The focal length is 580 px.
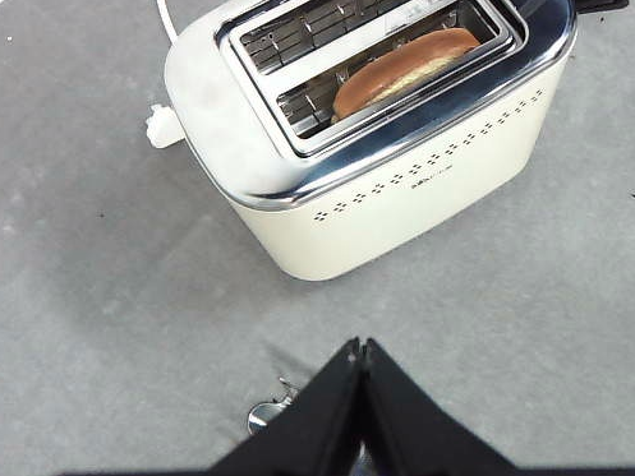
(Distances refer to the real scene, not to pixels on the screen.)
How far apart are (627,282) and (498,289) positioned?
0.103 metres

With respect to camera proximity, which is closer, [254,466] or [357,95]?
[254,466]

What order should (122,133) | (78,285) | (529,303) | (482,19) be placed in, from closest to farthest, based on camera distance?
1. (482,19)
2. (529,303)
3. (78,285)
4. (122,133)

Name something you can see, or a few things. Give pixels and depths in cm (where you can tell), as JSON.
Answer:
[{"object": "toaster", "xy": [364, 125], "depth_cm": 33.0}, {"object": "rack", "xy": [265, 416]}]

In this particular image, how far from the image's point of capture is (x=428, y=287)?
48.2cm

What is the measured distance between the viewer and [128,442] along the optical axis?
47.8cm

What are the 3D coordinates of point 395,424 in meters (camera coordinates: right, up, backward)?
(0.012, -0.029, -0.089)

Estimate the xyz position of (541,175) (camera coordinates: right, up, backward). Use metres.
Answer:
(0.197, 0.055, -0.500)

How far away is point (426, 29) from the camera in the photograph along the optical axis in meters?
0.376

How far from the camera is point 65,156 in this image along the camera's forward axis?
1.918 ft

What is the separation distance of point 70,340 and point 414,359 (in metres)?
0.294

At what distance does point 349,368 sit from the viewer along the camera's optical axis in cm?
11.2

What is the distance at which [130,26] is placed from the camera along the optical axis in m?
0.629

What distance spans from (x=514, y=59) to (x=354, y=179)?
11.9 centimetres

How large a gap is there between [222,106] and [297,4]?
0.283 feet

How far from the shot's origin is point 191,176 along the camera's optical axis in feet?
1.823

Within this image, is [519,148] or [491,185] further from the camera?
[491,185]

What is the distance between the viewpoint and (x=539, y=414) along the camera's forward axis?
1.426ft
